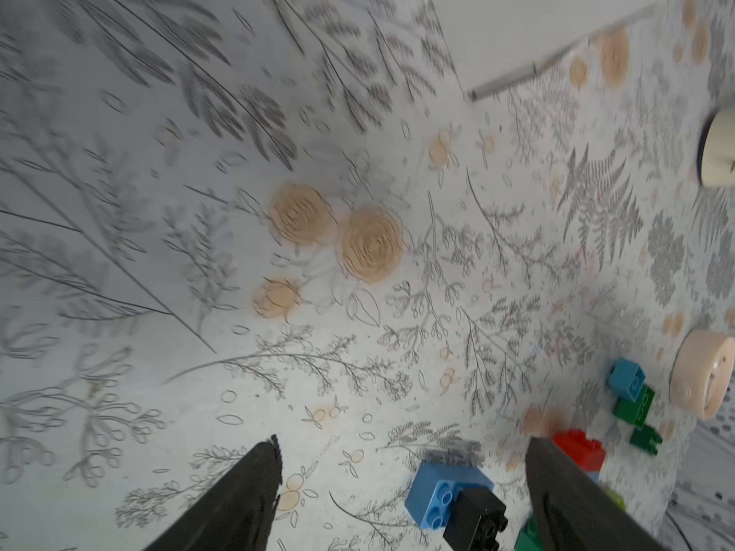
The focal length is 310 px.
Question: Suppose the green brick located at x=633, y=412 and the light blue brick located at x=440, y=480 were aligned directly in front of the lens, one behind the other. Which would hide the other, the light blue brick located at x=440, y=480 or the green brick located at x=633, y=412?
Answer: the light blue brick

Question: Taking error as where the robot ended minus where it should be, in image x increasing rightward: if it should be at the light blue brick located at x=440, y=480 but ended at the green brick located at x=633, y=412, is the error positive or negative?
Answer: positive

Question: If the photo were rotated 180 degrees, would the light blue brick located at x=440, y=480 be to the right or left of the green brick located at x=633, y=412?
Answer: right

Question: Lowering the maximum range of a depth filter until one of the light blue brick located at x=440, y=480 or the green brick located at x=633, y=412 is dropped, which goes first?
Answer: the green brick

